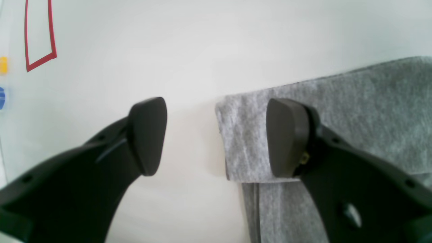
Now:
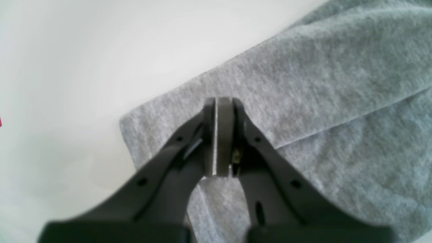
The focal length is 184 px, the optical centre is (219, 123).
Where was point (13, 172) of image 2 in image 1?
[66, 106]
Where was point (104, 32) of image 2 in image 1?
out of view
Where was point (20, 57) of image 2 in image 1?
out of view
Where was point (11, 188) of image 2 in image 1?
[61, 122]
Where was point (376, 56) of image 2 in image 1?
out of view
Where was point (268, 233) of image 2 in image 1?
on the gripper
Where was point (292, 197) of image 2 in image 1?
on the gripper
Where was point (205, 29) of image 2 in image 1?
out of view
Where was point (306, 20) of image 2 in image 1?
out of view
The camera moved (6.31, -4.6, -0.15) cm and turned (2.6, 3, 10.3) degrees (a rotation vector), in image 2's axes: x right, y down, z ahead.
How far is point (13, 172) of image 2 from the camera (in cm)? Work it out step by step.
Match in image 1: (66, 106)
Lens distortion: too large to triangulate
Estimated depth: about 28.3 cm
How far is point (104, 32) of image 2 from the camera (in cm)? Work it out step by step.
Match in image 1: out of view, so can't triangulate
Estimated depth: about 20.1 cm
